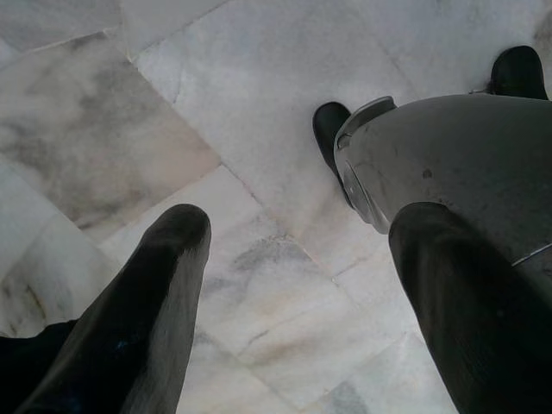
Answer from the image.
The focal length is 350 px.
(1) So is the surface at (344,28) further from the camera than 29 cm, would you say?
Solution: Yes.
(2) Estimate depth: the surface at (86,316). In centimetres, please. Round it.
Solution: 6 cm.
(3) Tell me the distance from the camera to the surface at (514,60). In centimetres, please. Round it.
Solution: 52 cm.
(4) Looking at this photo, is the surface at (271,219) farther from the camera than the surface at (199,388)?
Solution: No.
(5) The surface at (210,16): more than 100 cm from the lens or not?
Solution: No.
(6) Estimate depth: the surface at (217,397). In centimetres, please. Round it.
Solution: 74 cm.
